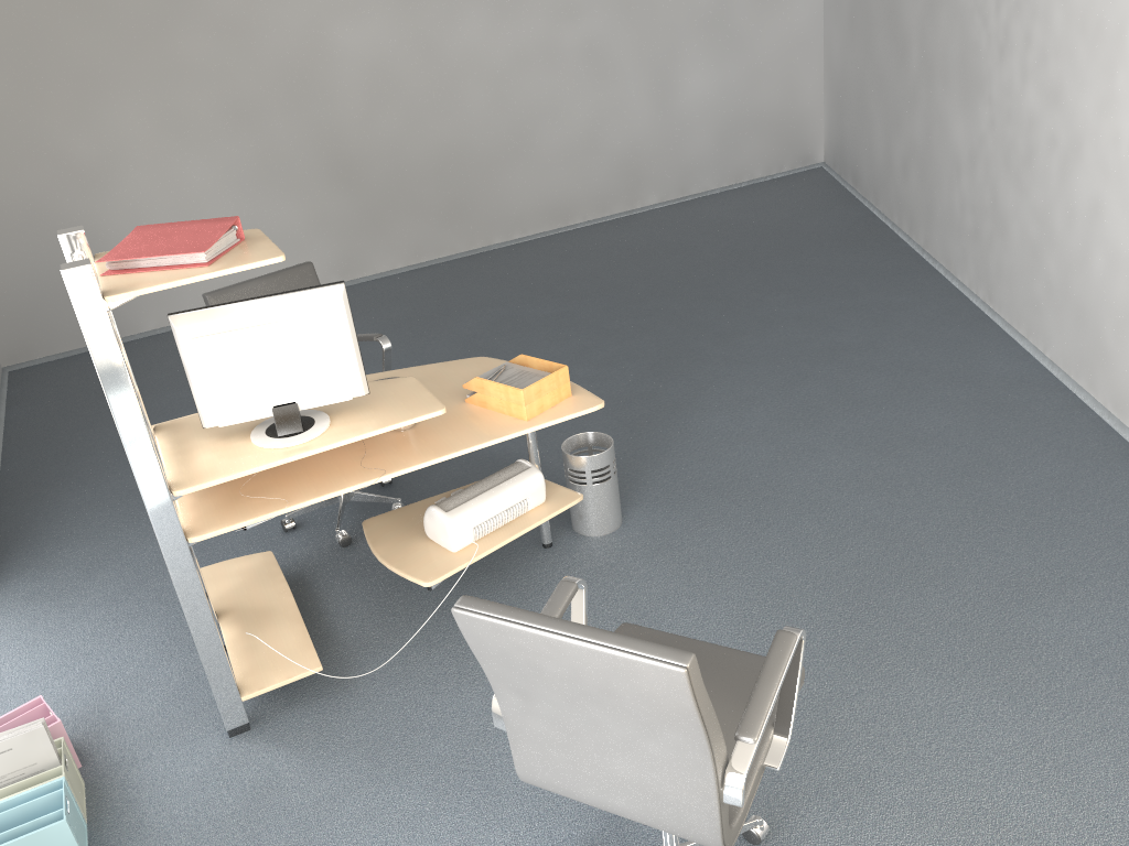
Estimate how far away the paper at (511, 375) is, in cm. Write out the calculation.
Edge pixels: (481, 378), (549, 371)
Real size ≈ 23.7 cm
Size in the image = √((549 - 481)² + (378 - 371)²) = 68 px
Focal length ≈ 980 px
Depth = focal length × real size / size in the image = 980 × 23.7 / 68 = 341.6 cm
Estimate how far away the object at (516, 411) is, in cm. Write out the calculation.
Edge pixels: (465, 400), (571, 395)
Real size ≈ 37.0 cm
Size in the image = √((571 - 465)² + (400 - 395)²) = 106 px
Depth = focal length × real size / size in the image = 980 × 37.0 / 106 = 342.1 cm
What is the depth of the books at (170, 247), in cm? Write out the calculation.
Edge pixels: (105, 253), (243, 239)
Real size ≈ 39.4 cm
Size in the image = √((243 - 105)² + (253 - 239)²) = 139 px
Depth = focal length × real size / size in the image = 980 × 39.4 / 139 = 277.8 cm
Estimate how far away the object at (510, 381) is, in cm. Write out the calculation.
Edge pixels: (464, 387), (567, 368)
Real size ≈ 36.6 cm
Size in the image = √((567 - 464)² + (387 - 368)²) = 105 px
Depth = focal length × real size / size in the image = 980 × 36.6 / 105 = 341.6 cm
